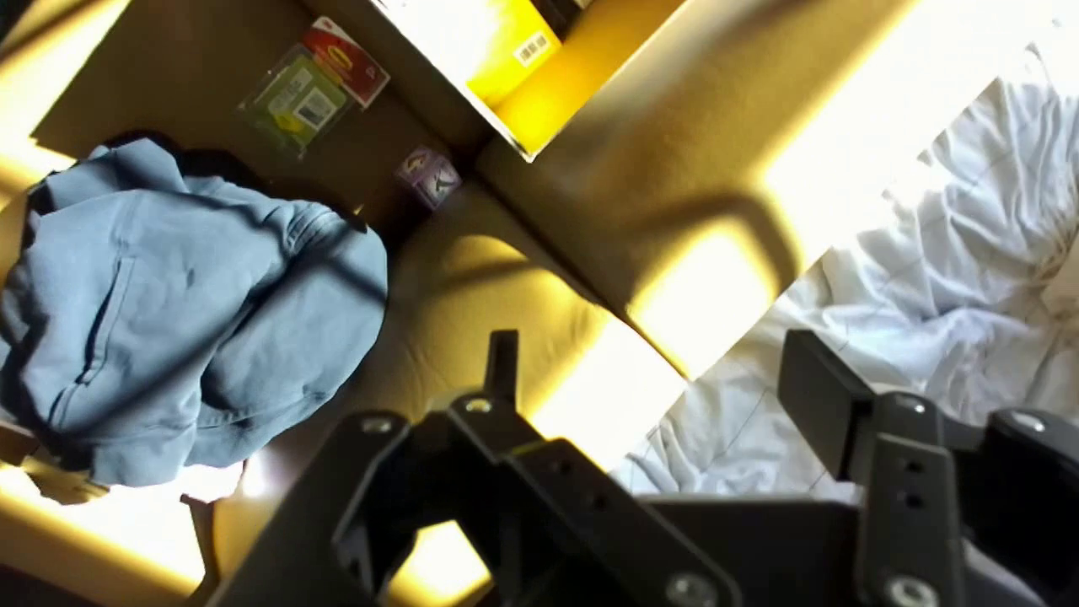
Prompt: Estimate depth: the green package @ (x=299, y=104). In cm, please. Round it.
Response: I'd say 82 centimeters.

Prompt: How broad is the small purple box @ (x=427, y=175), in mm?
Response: I'd put it at 82 millimeters.

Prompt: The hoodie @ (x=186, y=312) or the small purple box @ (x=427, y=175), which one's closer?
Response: It looks like the hoodie is nearer.

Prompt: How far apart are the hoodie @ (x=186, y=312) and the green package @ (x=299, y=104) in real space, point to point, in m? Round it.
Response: Around 0.31 meters.

